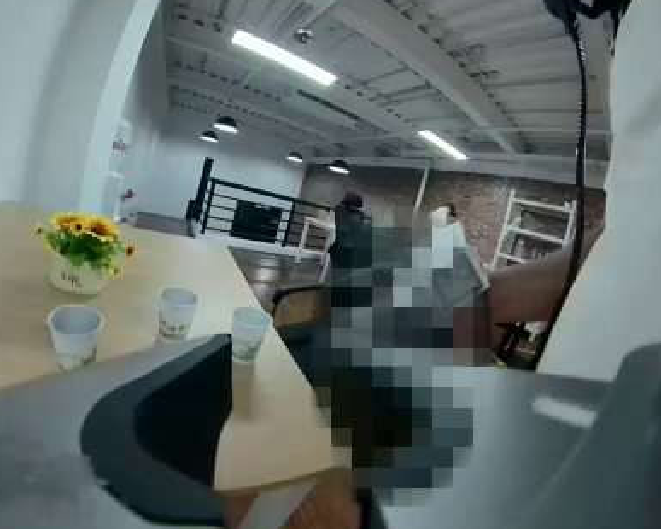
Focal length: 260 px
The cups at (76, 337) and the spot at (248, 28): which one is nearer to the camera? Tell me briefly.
The cups at (76, 337).

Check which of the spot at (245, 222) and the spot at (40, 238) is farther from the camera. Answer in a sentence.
The spot at (245, 222) is deeper.

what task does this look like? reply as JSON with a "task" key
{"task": "handling paper cups on a table"}

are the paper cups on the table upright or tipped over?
The paper cups are standing upright.

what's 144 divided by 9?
16

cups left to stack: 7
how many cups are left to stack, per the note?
7 cups

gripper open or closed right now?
Looks open

